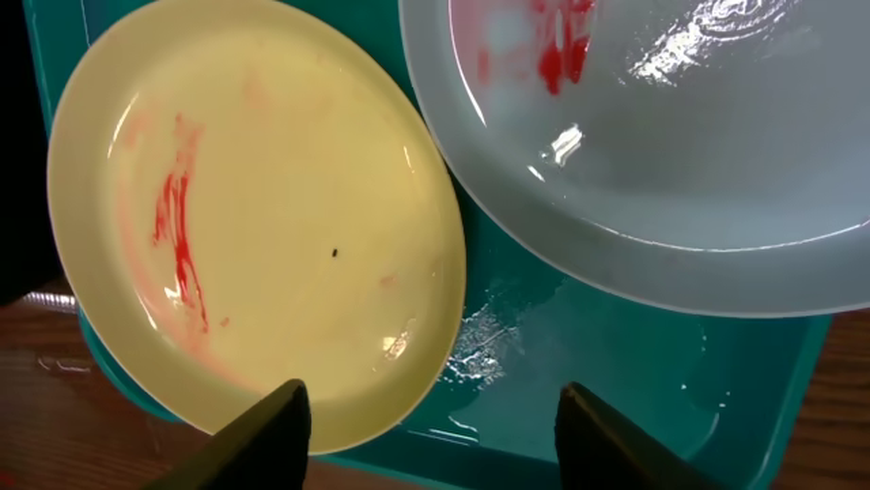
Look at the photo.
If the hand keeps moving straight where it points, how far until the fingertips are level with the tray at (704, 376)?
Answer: approximately 5.5 centimetres
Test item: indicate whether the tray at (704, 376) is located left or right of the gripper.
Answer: right
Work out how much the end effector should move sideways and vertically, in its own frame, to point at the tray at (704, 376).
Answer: right by 10.0 centimetres, down by 4.0 centimetres
